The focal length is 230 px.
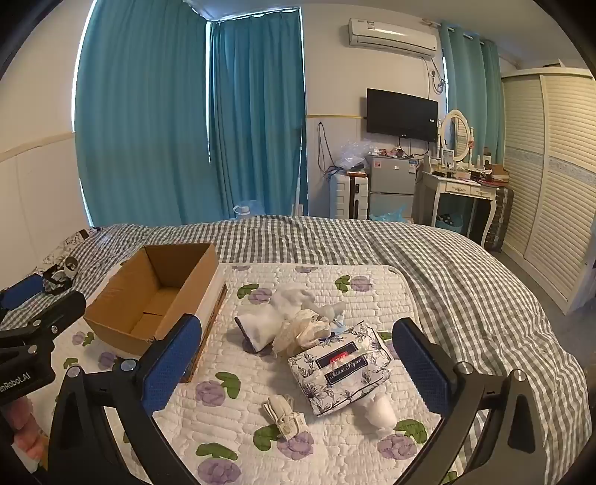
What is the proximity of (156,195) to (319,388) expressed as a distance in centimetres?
151.3

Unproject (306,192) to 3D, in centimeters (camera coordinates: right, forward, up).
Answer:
(8.0, 219.2, 56.4)

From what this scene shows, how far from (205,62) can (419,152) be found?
7.484 feet

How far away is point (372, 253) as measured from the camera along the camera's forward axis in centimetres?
55.2

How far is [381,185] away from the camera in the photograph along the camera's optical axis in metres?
1.713

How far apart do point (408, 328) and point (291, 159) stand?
2.219 metres

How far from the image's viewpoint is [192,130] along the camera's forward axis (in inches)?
62.76

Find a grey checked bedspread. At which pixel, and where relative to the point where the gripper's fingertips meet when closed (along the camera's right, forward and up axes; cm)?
[465,298], offset (33.2, 23.0, -5.9)

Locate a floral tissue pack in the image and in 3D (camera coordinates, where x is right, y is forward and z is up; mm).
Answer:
[341,367], at (49, 236, -134)

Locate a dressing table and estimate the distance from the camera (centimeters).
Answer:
(462, 186), 156.7 centimeters

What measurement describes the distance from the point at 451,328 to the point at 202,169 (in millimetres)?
2092

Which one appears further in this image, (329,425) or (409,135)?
(409,135)

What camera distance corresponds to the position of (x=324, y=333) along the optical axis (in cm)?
28.1

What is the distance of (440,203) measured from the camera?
6.091ft

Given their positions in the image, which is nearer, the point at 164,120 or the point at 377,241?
the point at 377,241

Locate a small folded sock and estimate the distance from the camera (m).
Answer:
[285, 416], 0.215 m

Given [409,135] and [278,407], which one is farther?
[409,135]

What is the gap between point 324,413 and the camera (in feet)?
0.702

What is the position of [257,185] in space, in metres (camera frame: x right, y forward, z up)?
(-0.403, 2.223, 0.649)

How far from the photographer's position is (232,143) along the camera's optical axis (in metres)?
2.038

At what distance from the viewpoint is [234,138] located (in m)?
2.019

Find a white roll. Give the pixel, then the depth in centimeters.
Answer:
[378,410], 21.5 centimeters

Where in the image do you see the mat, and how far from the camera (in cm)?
[223, 410], 22.9 cm
